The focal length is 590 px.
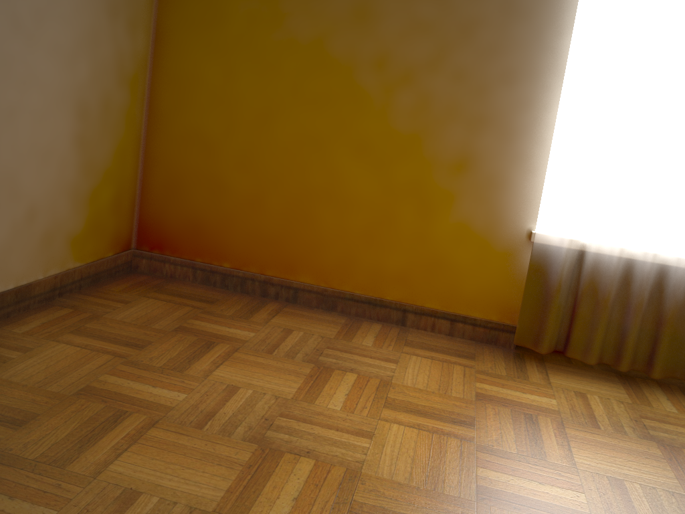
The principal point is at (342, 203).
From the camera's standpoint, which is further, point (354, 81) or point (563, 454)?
point (354, 81)

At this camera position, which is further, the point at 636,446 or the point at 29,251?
the point at 29,251

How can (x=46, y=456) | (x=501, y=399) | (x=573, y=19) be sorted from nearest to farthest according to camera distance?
(x=46, y=456)
(x=501, y=399)
(x=573, y=19)

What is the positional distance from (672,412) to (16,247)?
223 cm

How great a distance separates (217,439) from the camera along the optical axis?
4.69 feet

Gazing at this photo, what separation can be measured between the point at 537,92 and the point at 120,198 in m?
1.74

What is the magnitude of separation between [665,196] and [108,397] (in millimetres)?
1885

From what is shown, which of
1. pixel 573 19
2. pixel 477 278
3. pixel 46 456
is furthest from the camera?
pixel 477 278

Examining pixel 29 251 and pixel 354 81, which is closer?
pixel 29 251

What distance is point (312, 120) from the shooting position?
241 centimetres

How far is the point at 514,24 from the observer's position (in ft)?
7.23

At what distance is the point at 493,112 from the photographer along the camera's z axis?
2256 millimetres

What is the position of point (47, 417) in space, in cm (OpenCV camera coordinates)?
(-71, 51, 142)

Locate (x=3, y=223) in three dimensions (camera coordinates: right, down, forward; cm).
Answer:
(-108, 6, 188)

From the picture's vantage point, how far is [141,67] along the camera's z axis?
97.9 inches

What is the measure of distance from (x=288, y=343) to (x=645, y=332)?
4.27 ft

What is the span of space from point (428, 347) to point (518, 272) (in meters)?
0.46

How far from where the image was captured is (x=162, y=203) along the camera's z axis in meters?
2.60

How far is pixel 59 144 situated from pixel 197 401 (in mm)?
1069

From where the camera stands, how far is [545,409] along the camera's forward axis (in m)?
1.84

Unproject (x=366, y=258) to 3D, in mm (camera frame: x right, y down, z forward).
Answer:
(98, 223, 2427)

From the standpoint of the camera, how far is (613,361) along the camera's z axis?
218 cm

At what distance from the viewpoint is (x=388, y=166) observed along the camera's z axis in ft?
7.76
